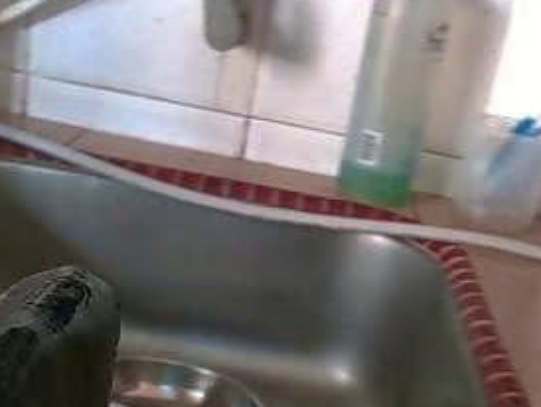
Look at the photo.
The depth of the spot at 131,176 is 60.2 centimetres.
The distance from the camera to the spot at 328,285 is 61.1 centimetres.
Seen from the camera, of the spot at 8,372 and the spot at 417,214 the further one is the spot at 417,214.
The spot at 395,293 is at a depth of 58.3 centimetres.
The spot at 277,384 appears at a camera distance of 62.2 centimetres.
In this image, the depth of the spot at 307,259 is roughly 60.7 centimetres.
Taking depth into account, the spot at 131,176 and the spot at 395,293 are 21.9 centimetres apart.
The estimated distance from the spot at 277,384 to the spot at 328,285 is 9.1 centimetres.
